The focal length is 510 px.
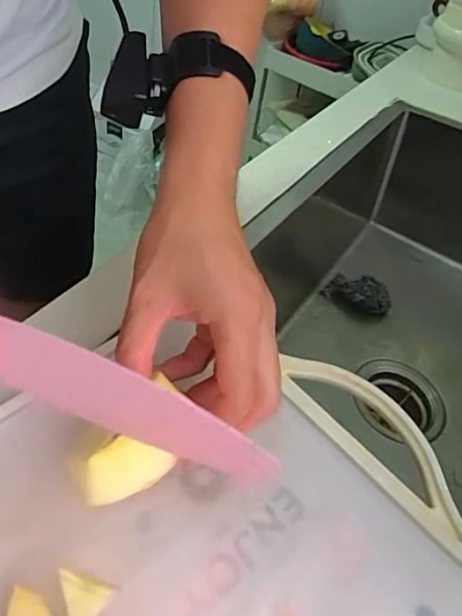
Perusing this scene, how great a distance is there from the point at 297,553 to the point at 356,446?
0.076 m

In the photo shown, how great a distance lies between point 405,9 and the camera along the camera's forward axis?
1104 mm

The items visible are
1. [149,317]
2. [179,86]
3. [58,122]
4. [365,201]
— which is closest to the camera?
[149,317]

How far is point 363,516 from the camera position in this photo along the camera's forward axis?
321mm

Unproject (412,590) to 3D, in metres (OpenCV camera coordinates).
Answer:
(0.092, 0.138, 0.301)

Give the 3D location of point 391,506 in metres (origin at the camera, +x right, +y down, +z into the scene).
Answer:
(0.091, 0.108, 0.326)

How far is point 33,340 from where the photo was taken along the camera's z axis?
24.2 centimetres

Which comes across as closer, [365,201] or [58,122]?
[58,122]

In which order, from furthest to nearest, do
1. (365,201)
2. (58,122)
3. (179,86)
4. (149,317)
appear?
(365,201) > (58,122) > (179,86) > (149,317)

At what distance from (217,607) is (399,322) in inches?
20.98

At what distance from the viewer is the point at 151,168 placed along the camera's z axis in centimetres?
168.1

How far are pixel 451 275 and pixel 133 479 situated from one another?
68.5 cm

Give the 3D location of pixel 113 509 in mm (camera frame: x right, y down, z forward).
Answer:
(-64, 103, 299)

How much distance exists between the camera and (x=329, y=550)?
0.306 meters

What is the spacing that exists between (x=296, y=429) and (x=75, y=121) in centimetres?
38.5

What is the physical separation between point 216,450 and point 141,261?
0.352 feet

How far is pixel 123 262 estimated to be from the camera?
45.7 cm

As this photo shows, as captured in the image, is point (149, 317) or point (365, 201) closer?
point (149, 317)

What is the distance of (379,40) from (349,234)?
2.063ft

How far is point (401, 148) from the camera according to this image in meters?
0.765

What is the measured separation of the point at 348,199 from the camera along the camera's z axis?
0.890 meters

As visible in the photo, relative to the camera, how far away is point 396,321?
0.740 meters
